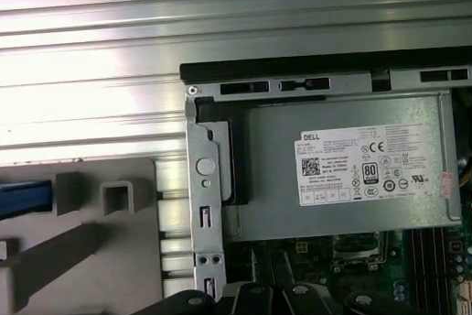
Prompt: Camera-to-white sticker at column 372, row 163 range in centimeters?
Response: 20.8 cm

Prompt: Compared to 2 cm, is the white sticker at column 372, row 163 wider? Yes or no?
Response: yes

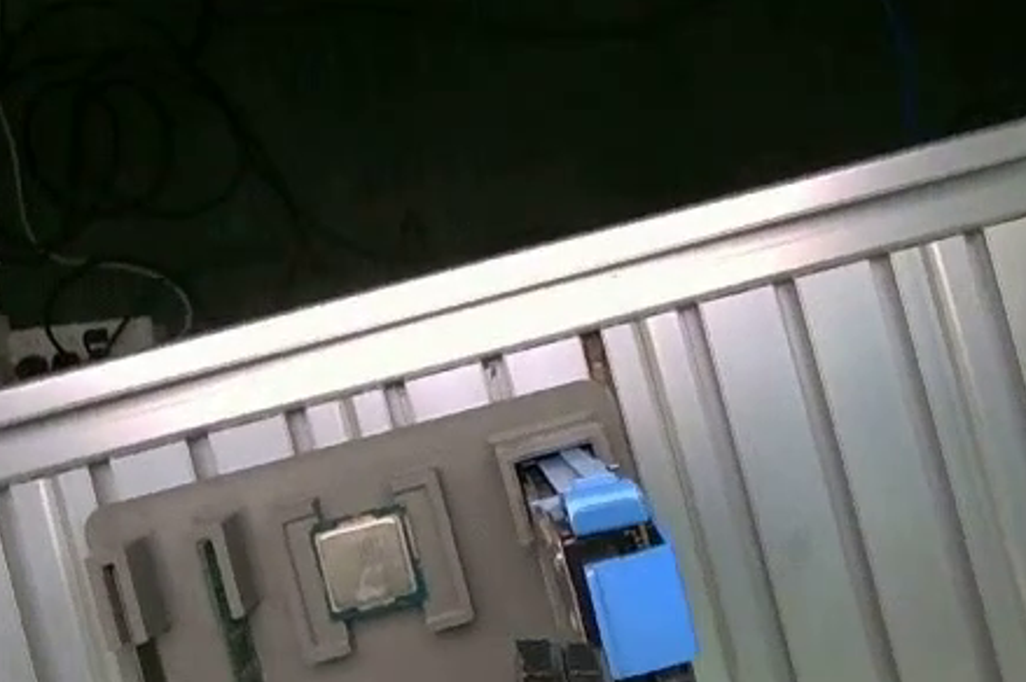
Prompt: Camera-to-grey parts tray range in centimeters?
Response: 34.1 cm

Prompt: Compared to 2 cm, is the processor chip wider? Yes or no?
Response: yes

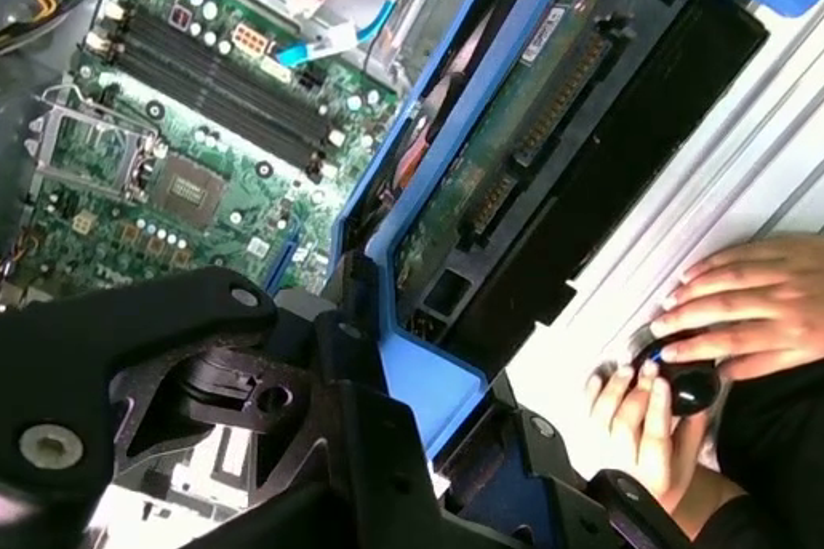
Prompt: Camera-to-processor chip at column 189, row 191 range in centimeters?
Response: 41.6 cm

